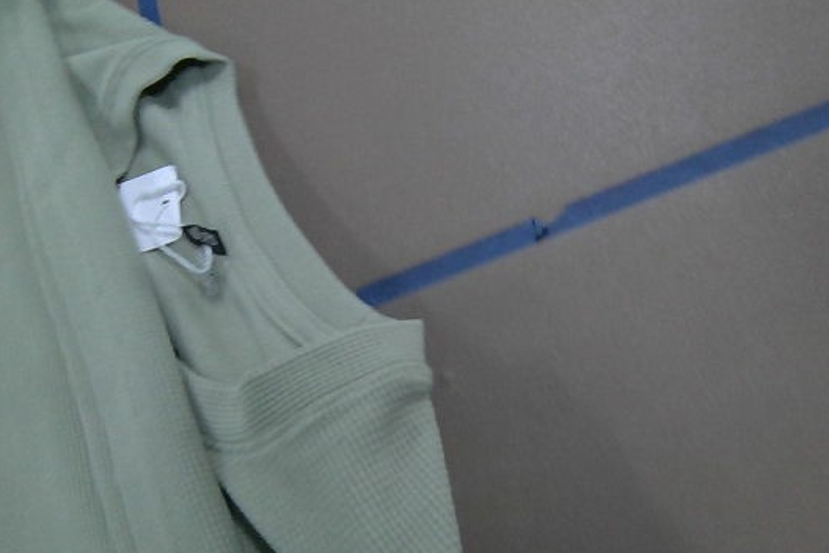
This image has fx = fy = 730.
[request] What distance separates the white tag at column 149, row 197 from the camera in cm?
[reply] 30.2 centimetres
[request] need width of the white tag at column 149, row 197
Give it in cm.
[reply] 2.2 centimetres
